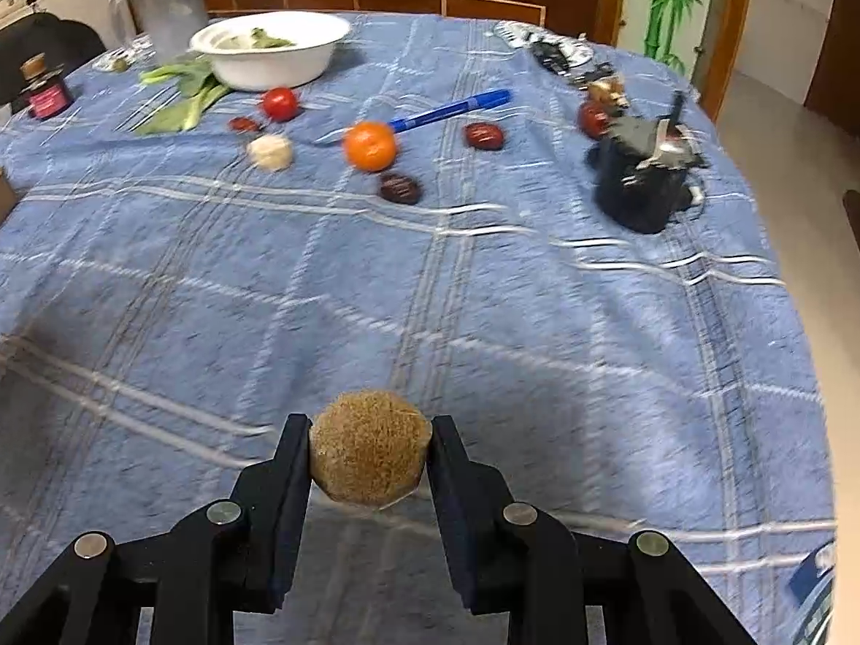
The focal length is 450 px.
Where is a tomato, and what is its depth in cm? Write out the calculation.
Location: (370, 144)
Endpoints: (344, 146), (396, 146)
Span in the image = 396 - 344 = 52 px
Real span ≈ 3.3 cm
Depth = focal length * real span / span in the image = 450 * 3.3 / 52 = 28.6 cm
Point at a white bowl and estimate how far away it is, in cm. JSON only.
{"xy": [313, 32], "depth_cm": 39.4}
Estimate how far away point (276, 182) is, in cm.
28.7
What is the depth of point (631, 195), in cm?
21.9
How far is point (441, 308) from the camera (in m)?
0.212
